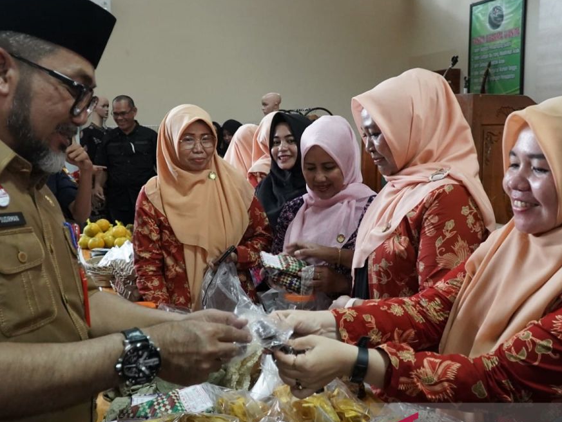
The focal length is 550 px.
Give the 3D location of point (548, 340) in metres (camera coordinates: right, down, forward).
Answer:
(0.59, 0.29, 1.25)

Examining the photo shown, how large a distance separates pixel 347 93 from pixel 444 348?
7.37m

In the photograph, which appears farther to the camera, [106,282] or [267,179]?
[267,179]

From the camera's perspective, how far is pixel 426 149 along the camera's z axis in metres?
2.10

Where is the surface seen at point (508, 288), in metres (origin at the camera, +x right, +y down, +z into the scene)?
(0.60, 0.20, 1.47)

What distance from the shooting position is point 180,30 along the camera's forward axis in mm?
7721

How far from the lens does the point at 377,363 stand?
54.0 inches

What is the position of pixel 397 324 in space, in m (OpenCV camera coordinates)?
(0.35, 0.34, 1.66)

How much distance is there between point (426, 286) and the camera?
178cm

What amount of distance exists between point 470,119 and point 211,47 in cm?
451

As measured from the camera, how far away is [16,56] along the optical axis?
3.71 feet

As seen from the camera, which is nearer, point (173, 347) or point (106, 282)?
point (173, 347)

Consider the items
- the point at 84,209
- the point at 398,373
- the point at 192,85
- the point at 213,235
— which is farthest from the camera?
the point at 192,85

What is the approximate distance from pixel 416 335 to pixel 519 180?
554 mm

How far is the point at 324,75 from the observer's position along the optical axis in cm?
853

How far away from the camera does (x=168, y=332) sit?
113cm

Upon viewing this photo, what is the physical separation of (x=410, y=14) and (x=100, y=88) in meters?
4.91

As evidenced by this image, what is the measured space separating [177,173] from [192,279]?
557 mm

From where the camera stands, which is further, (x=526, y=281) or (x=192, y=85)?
(x=192, y=85)

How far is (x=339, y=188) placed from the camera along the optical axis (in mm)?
2666

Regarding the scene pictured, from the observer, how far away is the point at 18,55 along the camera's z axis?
113cm

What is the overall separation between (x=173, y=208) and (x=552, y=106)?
5.89 feet

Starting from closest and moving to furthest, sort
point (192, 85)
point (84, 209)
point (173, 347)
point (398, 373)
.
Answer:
point (173, 347), point (398, 373), point (84, 209), point (192, 85)
